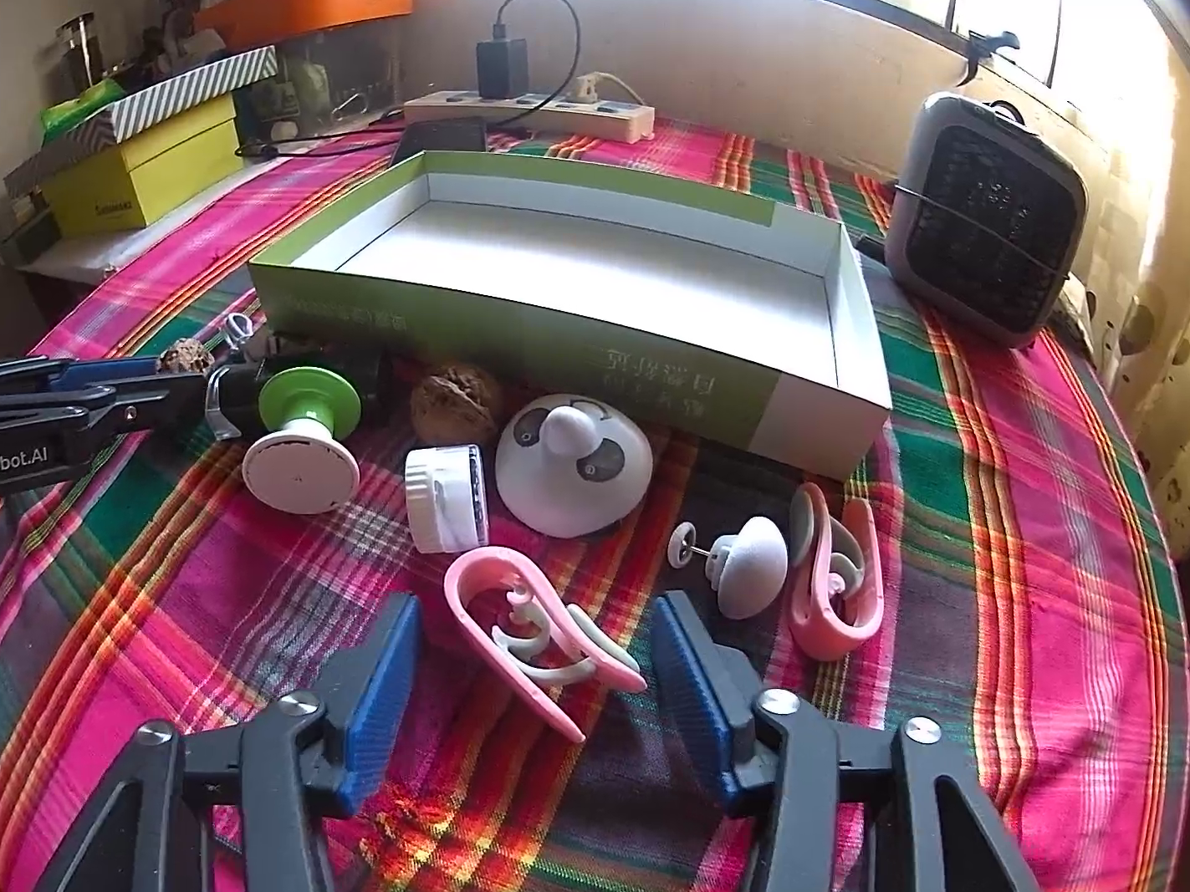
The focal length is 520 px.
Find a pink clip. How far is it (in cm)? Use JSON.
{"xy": [492, 567], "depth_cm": 11.7}
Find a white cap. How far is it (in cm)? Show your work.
Location: (445, 480)
Edges: (407, 504), (484, 497)
Apparent span = √((484 − 407)² + (504 − 497)²) = 77 px
Physical span ≈ 1.9 cm
Depth = focal length × physical span ÷ apparent span = 520 × 1.9 ÷ 77 = 12.8 cm
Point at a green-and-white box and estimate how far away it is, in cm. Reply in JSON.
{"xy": [719, 313], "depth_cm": 20.4}
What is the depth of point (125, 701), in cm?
10.3
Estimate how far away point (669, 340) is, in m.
0.138
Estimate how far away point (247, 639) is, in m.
0.119
